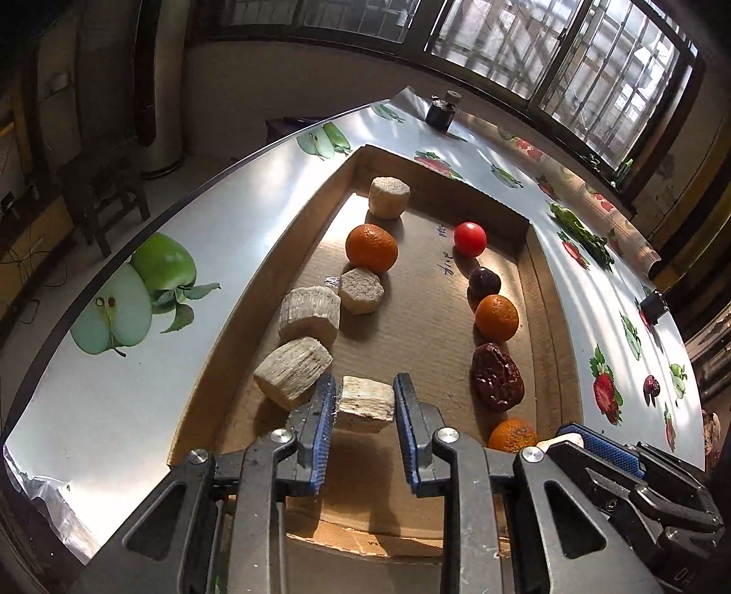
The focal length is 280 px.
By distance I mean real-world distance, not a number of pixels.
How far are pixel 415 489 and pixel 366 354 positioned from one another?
0.096 m

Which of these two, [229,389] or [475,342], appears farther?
[475,342]

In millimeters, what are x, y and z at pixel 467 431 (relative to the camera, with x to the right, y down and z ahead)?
(59, 71, 143)

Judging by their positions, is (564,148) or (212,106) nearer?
(564,148)

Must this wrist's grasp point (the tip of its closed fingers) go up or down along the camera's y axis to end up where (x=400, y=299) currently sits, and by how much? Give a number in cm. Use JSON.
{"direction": "up", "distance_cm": 4.1}

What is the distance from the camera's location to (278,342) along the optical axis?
14.6cm

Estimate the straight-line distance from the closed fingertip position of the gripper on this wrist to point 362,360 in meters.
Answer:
0.024

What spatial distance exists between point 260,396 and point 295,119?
1.199 m

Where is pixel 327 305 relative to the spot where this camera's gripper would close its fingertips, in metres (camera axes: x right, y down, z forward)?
(-0.018, -0.036, 0.004)

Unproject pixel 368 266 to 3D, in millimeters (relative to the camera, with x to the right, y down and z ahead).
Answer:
(2, -26, 175)

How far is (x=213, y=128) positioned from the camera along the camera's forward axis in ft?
4.188

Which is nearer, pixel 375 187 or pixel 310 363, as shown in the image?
pixel 310 363

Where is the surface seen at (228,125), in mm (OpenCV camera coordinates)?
(-800, -1072, 1256)

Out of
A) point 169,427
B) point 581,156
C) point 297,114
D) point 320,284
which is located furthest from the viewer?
point 297,114

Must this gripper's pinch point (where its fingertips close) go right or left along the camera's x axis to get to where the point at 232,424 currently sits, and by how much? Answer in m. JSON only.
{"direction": "left", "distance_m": 0.062}

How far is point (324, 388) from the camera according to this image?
10.7cm

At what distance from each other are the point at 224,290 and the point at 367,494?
0.449 feet

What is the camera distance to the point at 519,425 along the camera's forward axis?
0.128 meters

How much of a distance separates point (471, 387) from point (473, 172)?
14.56 inches

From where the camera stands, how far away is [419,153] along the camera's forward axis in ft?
1.222

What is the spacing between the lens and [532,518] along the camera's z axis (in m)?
0.043

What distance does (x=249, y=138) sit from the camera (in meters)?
1.310

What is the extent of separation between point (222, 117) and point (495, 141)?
151.7 cm

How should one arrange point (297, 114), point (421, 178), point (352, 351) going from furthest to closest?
point (297, 114)
point (421, 178)
point (352, 351)

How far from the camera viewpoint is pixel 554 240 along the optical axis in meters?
0.347

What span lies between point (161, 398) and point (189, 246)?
0.095 m

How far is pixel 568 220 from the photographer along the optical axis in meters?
0.401
